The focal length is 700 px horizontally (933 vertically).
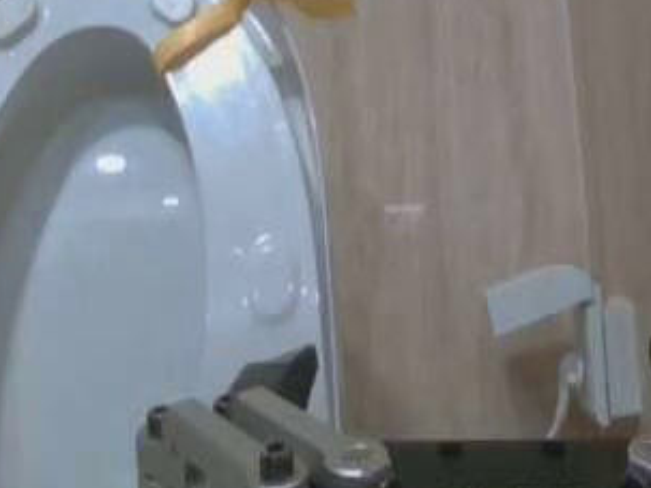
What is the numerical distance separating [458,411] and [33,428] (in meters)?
0.469

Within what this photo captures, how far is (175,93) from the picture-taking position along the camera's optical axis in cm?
56.3

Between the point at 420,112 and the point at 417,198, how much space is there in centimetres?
8.7

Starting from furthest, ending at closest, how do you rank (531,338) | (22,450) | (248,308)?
(531,338) > (22,450) > (248,308)

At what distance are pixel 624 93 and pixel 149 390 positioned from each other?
0.491 metres

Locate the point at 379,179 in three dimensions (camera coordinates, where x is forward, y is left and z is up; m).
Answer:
(0.908, -0.072, 0.064)

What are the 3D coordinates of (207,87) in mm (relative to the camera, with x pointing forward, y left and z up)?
(559, 89, 92)

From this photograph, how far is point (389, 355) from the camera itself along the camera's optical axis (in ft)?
2.908

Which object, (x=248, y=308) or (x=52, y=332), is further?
(x=52, y=332)

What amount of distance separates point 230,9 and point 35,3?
0.507ft

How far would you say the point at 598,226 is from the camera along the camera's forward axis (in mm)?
778

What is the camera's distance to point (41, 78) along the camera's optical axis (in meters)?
0.596

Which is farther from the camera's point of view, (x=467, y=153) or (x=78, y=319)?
(x=467, y=153)

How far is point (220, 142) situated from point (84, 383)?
0.193 meters

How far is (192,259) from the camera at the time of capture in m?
0.608

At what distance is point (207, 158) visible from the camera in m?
0.543

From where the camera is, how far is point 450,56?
91.3 cm

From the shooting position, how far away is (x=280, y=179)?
528mm

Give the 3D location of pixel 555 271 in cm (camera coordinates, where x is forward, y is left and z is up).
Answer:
(70.8, -24.2, -2.3)

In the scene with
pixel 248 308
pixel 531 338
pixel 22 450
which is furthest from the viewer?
pixel 531 338

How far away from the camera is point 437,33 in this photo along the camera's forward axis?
0.917m

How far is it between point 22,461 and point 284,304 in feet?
0.840

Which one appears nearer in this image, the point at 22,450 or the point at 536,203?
the point at 22,450
